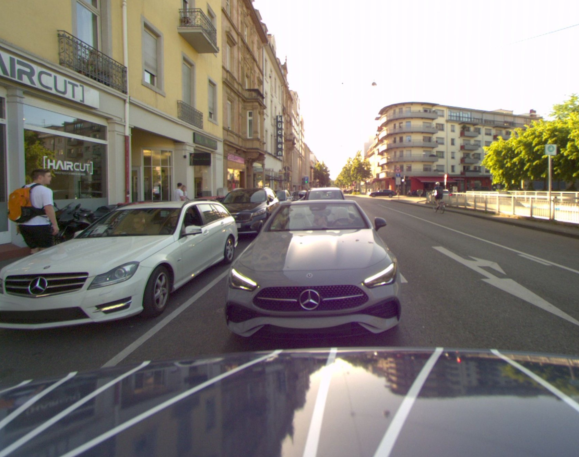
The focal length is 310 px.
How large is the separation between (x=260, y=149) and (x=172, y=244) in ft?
68.8

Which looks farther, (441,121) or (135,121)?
(441,121)

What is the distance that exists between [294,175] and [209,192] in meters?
38.3

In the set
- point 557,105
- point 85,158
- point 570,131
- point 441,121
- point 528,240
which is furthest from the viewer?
point 441,121

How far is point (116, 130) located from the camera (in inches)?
407

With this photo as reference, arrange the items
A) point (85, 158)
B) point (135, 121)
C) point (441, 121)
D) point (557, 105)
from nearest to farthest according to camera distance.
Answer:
point (85, 158) < point (135, 121) < point (557, 105) < point (441, 121)

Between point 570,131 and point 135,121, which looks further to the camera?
point 570,131

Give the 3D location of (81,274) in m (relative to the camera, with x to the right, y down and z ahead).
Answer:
(-2.29, 0.49, 3.99)

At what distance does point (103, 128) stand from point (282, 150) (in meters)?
32.1

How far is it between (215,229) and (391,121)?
61.4m

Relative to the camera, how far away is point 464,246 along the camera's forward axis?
8190 millimetres

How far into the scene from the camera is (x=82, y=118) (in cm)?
933

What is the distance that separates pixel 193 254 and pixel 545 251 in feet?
27.8

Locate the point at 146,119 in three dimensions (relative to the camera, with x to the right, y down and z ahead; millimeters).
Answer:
(-5059, -3963, 11771)

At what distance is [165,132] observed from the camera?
43.0ft

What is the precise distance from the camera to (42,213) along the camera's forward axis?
5.50 meters

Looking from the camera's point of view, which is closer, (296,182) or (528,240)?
(528,240)

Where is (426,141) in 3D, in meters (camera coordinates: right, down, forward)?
(27.45, -17.22, 57.27)

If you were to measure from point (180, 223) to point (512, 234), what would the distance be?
10.8 m

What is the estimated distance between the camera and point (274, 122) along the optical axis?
3560 centimetres

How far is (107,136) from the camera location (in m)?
10.2

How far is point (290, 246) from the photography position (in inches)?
159

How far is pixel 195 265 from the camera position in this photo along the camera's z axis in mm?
5467
